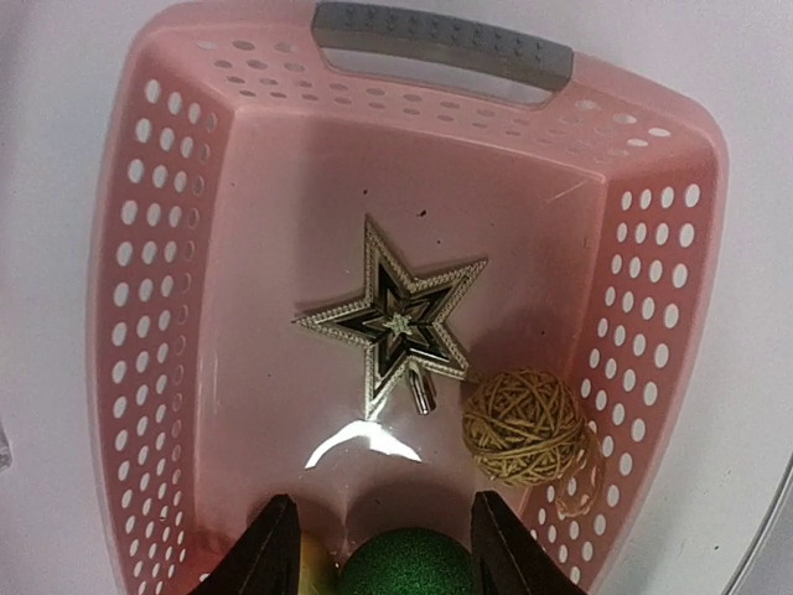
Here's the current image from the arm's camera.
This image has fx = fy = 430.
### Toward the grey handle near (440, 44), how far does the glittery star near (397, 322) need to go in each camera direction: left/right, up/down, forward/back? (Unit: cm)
Right by 1 cm, up by 8 cm, back by 9 cm

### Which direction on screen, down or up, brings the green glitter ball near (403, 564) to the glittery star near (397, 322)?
Up

